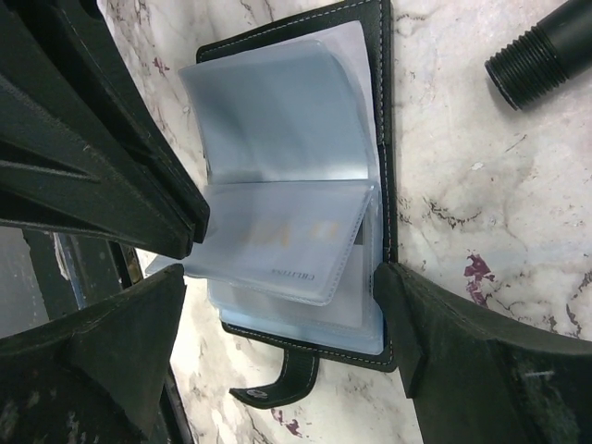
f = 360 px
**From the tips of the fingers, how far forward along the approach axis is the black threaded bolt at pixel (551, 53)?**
21 millimetres.

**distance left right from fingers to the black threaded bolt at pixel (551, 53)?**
78 millimetres to the right.

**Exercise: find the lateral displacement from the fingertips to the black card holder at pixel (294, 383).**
3 millimetres to the right.

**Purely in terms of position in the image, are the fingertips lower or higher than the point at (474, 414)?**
Higher.

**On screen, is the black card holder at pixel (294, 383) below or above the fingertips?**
Below.

